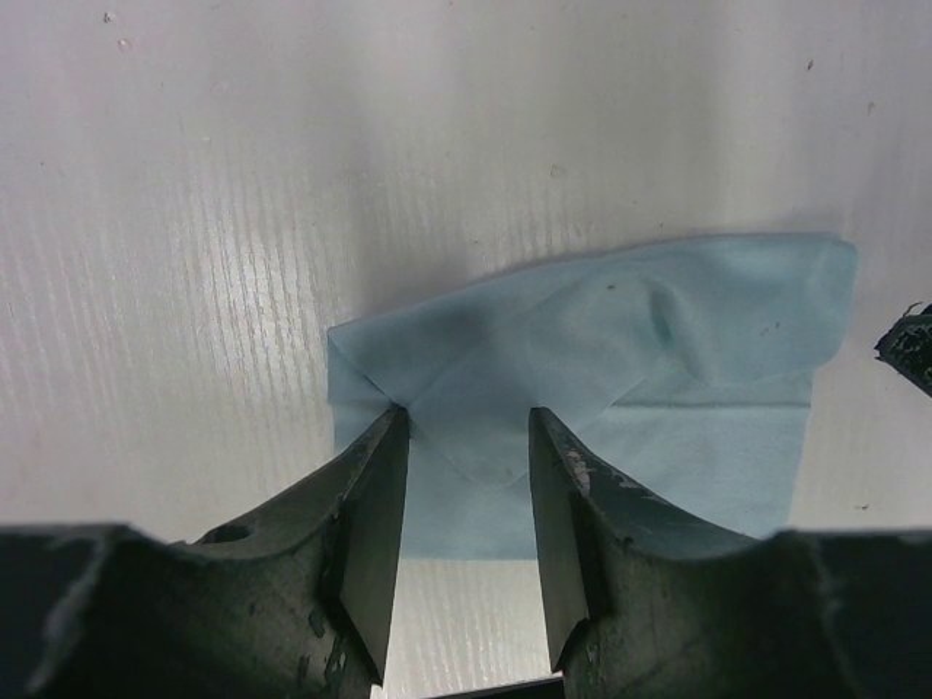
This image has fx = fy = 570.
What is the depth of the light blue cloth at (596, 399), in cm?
16.0
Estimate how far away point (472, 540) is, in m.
0.161
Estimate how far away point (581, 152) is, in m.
0.140
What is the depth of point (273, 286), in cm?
13.9
